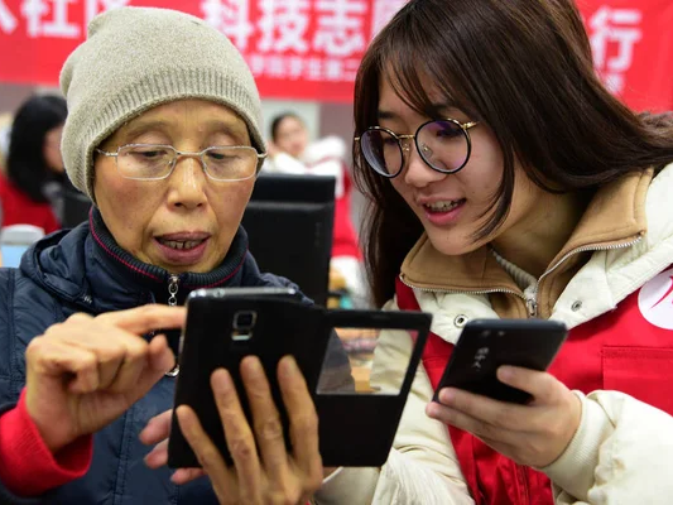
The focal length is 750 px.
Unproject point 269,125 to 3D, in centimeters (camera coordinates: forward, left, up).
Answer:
(663, 59, 112)

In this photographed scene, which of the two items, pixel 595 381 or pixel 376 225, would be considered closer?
pixel 595 381

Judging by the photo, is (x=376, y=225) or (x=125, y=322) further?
(x=376, y=225)

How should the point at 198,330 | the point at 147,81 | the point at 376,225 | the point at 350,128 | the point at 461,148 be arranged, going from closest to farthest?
1. the point at 198,330
2. the point at 147,81
3. the point at 461,148
4. the point at 376,225
5. the point at 350,128

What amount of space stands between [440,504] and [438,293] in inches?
18.1

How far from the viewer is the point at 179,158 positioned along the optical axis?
132 cm

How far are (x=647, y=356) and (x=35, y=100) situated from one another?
3.23m

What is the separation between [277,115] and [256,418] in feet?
18.1

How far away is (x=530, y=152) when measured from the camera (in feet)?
5.09

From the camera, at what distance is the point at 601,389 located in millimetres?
1458

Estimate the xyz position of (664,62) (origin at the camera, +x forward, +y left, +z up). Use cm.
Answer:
(388, -169, 98)

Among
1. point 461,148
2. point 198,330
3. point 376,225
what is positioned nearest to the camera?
point 198,330

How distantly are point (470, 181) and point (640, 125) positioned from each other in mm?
448

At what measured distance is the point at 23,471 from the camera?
3.18 feet

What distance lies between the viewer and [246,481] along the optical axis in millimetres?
1016

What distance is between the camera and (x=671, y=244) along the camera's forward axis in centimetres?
149

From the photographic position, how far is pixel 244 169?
1391mm

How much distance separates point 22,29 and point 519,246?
8.80 ft

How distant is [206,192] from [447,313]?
0.59 meters

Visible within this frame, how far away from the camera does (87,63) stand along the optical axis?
4.44 feet

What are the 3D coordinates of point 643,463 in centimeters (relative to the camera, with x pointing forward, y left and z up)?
(120, -49, -34)

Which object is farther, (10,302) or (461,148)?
(461,148)

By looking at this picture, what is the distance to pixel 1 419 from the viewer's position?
101cm
